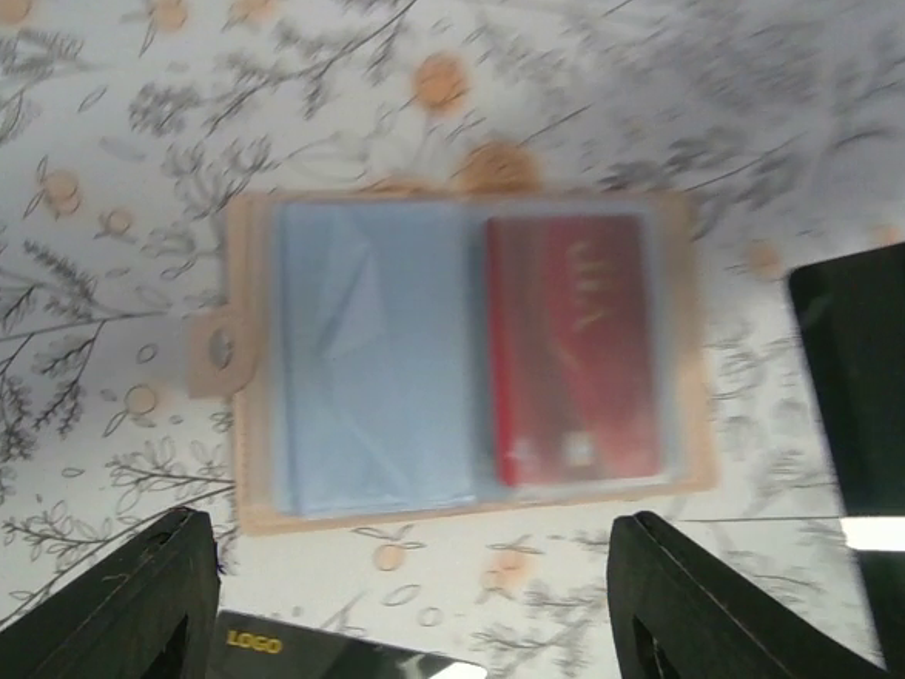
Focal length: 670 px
Input: Hey, can you tell whether the gripper is left or right of the red card at <566, 273> in this picture?
Output: left
Input: To reach the black VIP card at <267, 648>, does the red card at <566, 273> need to go left or right, judging by the image?
Output: left
Input: quick one: in the image, would the black VIP card at <267, 648> go down or up to get to the red card at <566, 273>?
Output: up
